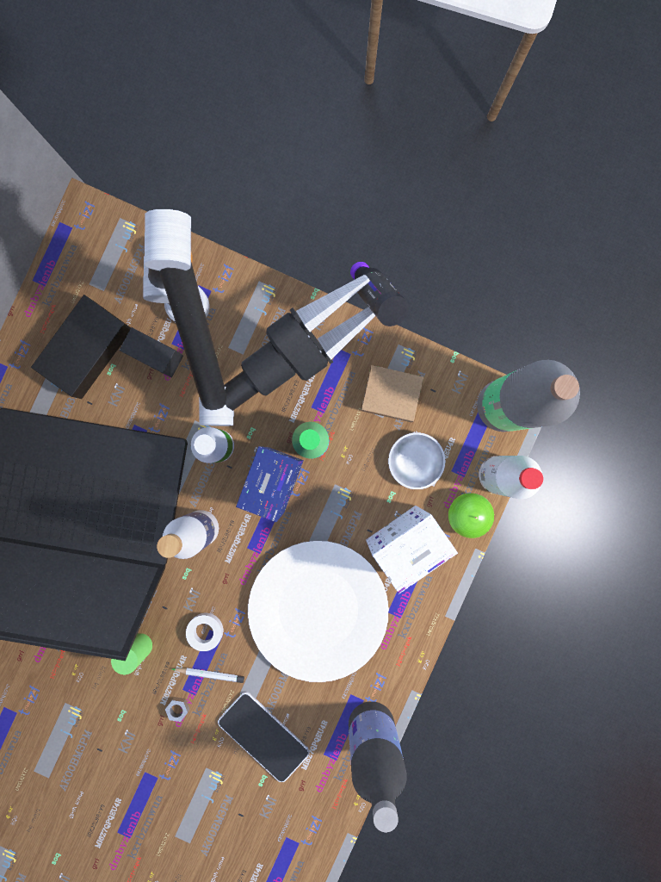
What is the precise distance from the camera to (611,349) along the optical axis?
2.061 metres

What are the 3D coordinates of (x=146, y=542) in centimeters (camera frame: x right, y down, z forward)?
(-30.1, 16.5, 114.4)

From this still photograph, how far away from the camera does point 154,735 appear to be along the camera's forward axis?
1.150 meters

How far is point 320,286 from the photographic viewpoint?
2065 millimetres

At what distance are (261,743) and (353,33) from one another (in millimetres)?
1956

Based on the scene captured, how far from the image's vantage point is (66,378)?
43.81 inches

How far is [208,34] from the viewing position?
6.826 ft

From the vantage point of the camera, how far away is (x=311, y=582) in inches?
45.33

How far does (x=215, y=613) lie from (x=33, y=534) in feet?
1.066

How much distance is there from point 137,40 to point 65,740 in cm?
192.6

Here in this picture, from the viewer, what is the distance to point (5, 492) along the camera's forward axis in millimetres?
1146

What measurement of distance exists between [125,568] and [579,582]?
55.88 inches

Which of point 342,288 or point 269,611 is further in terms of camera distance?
point 269,611

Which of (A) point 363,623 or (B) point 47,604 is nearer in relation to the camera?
(B) point 47,604

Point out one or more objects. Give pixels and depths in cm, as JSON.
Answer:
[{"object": "cylinder", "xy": [135, 655], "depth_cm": 106.5}, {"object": "box", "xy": [81, 348], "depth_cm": 111.4}]

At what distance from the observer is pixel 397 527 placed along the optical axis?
3.490 feet

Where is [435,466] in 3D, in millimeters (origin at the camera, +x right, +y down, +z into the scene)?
(173, 42, 1149)

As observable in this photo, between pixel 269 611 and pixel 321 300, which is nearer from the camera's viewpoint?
pixel 321 300
